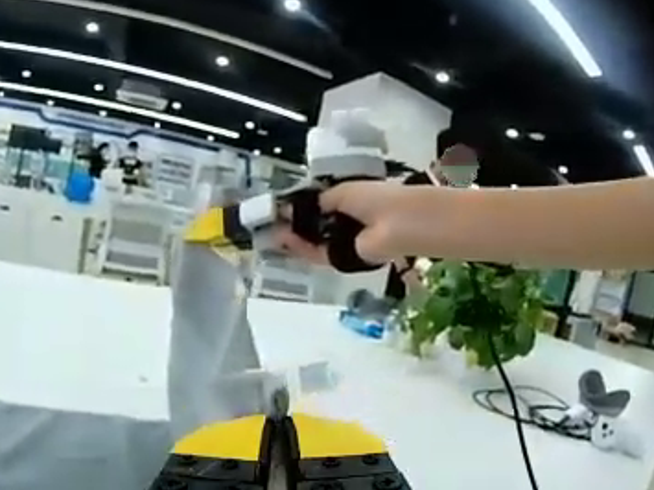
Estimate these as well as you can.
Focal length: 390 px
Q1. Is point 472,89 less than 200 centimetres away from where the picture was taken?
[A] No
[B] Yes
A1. [A]

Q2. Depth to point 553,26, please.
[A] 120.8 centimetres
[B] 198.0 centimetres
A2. [B]

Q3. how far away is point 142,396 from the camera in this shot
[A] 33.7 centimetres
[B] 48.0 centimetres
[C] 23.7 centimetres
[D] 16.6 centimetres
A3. [B]

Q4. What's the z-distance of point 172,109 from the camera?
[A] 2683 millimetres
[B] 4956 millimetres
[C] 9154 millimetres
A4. [B]

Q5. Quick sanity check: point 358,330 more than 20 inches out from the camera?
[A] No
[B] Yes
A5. [B]

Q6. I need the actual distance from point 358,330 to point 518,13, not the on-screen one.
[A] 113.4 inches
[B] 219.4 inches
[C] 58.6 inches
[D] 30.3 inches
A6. [A]

